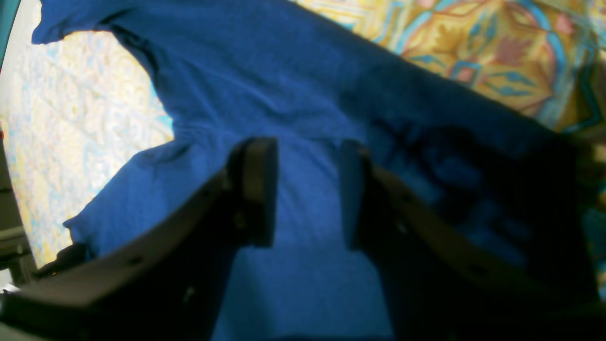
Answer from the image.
pixel (176,98) camera depth (centimetres)	28.6
depth reading for pixel (586,121) (centimetres)	12.7
lens-to-pixel (488,138) distance (centimetres)	14.0
